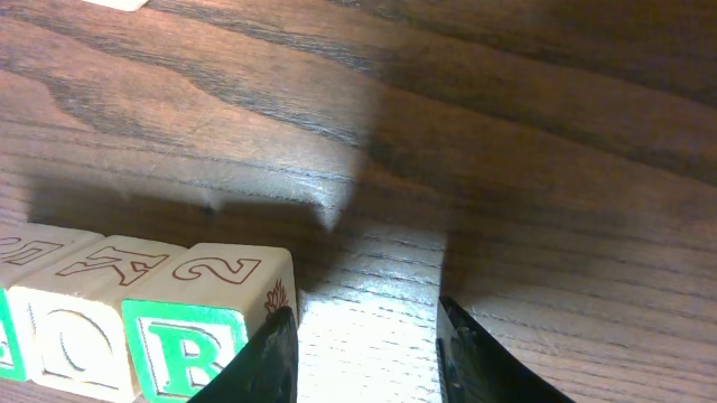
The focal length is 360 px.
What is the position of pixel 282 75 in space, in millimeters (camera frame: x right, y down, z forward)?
(-17, -30, 88)

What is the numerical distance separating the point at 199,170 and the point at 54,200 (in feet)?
0.175

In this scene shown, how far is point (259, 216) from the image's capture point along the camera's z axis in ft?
0.333

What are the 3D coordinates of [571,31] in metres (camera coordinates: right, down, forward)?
(0.045, -0.035, 0.075)

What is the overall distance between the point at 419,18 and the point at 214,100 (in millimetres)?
54

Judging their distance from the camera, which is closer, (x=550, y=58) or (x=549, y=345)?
(x=550, y=58)

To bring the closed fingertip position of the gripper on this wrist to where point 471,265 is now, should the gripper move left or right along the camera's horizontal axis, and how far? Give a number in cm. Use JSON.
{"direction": "right", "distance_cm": 3.1}

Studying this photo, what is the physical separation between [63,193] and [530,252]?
0.136 metres

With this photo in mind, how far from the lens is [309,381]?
0.382 feet

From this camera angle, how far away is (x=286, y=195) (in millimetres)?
98

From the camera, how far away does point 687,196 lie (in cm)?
8.1

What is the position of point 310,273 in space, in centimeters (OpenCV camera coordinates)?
(-1.3, 2.1, 10.4)

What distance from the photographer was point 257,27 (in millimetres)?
86

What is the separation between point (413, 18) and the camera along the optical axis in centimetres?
8.0

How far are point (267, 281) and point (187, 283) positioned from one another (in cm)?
1.8

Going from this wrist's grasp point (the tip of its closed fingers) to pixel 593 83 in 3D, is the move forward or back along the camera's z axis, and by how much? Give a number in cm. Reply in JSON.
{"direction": "back", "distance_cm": 1.7}

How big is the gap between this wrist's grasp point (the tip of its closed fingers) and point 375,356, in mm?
20

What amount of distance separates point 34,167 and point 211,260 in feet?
0.218

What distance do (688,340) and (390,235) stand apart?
7.9cm

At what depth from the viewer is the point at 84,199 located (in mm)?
110

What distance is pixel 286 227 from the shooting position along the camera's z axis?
101 millimetres

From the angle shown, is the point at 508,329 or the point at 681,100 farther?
the point at 508,329

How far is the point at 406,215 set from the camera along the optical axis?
0.094m

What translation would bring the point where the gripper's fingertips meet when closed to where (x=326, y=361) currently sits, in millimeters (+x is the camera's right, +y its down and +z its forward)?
(-9, 15, 18)
